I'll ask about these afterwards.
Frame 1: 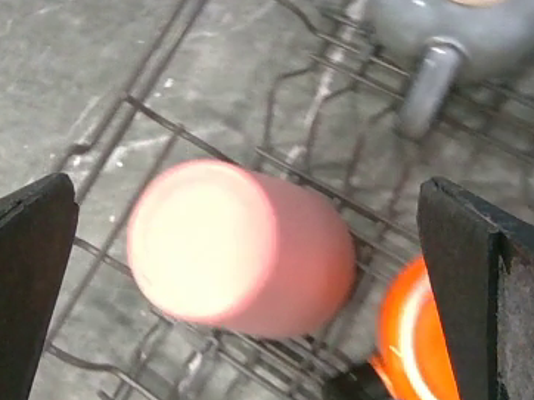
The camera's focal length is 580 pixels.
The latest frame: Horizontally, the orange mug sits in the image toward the right.
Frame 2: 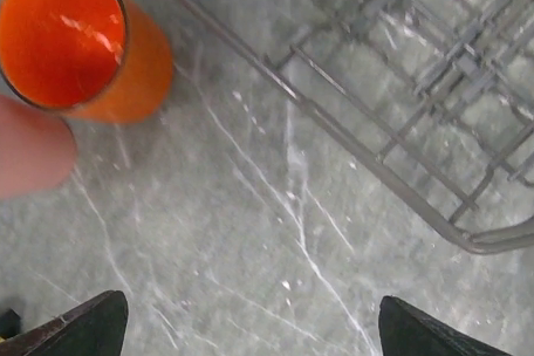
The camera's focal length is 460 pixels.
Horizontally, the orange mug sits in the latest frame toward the left.
